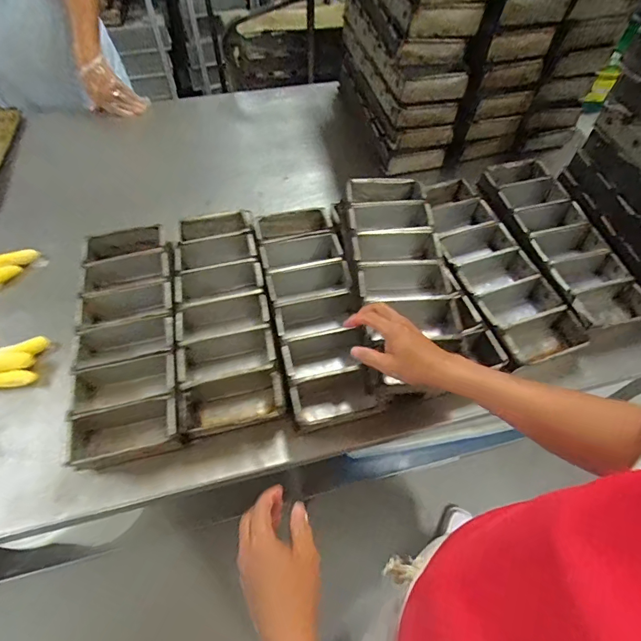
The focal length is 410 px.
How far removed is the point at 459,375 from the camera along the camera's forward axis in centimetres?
50.9

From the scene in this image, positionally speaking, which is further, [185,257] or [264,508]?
[185,257]

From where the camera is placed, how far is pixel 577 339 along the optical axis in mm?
794

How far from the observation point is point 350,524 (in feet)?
4.271

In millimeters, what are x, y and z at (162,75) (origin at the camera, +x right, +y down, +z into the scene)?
(-782, -1210, 2025)

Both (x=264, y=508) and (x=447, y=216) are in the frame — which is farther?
(x=447, y=216)

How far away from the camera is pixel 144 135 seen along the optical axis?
3.812 ft

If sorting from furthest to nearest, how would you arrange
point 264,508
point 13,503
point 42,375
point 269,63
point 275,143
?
point 269,63 → point 275,143 → point 42,375 → point 13,503 → point 264,508

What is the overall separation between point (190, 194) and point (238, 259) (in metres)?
0.311

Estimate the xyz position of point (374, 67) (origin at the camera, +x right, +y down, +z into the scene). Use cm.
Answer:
(12.5, -58.7, 95.1)

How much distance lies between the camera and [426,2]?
0.772 m

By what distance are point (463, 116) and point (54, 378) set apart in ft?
3.345

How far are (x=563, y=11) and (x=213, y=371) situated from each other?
103.8 centimetres

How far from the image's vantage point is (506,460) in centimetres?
133.9

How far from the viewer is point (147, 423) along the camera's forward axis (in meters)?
0.680

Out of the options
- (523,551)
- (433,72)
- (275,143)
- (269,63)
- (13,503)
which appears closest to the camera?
(523,551)

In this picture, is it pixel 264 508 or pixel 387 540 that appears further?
pixel 387 540

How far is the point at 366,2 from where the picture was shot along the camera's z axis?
94.8 centimetres

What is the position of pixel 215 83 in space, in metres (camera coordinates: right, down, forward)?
(-0.542, -1.222, 2.108)

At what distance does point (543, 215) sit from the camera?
0.930 metres

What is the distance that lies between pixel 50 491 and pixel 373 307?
0.582 metres

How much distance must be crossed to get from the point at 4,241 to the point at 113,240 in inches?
10.23

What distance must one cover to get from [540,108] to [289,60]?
2.482 feet
